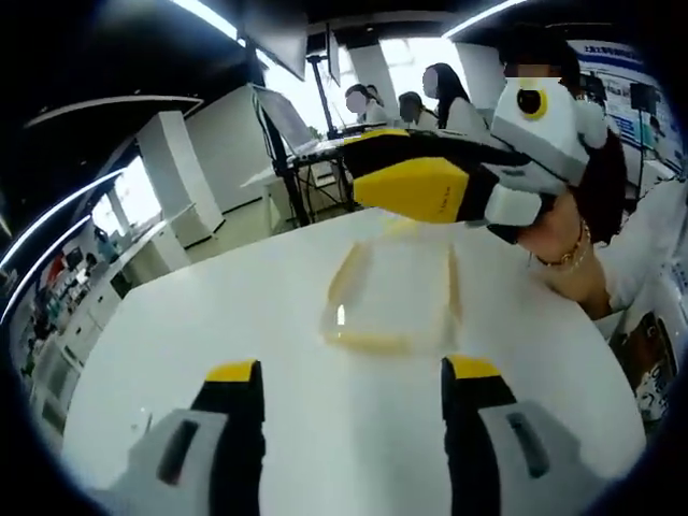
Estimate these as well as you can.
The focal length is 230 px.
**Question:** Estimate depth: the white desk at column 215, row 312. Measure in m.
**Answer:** 0.33

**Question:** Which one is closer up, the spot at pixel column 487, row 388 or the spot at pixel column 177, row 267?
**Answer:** spot at pixel column 487, row 388

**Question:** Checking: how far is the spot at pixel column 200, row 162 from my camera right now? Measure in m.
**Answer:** 3.79

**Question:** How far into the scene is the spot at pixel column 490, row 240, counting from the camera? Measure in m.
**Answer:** 0.29

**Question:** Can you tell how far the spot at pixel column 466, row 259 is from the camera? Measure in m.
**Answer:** 0.28

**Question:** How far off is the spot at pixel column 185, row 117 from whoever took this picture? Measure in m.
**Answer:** 3.23

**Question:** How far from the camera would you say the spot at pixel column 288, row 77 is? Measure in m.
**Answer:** 3.25

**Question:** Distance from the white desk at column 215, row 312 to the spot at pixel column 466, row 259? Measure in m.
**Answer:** 0.40

